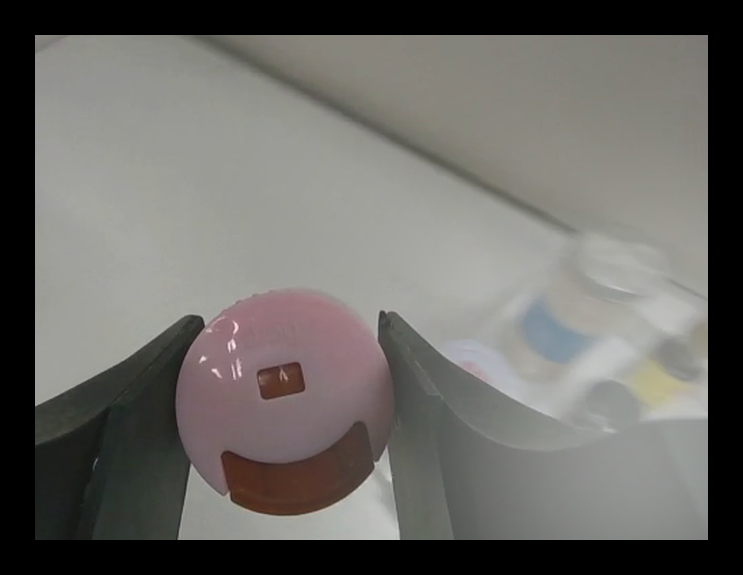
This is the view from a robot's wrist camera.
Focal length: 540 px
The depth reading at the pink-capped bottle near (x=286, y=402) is 4.3 inches.
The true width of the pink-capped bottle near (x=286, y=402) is 1.8 inches.
